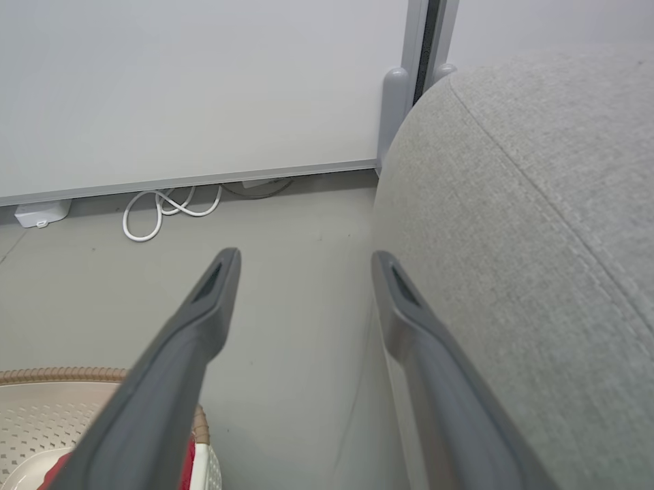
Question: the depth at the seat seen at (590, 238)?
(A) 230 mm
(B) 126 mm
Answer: (B)

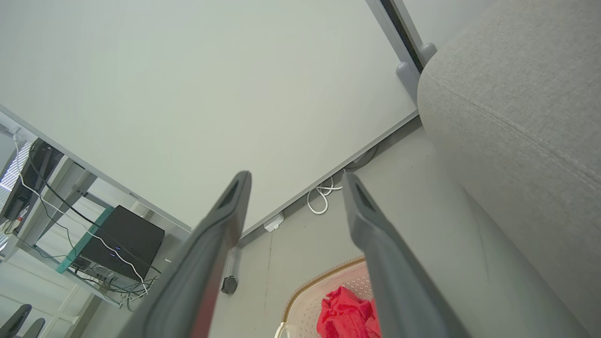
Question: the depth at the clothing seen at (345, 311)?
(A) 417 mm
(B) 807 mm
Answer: (A)

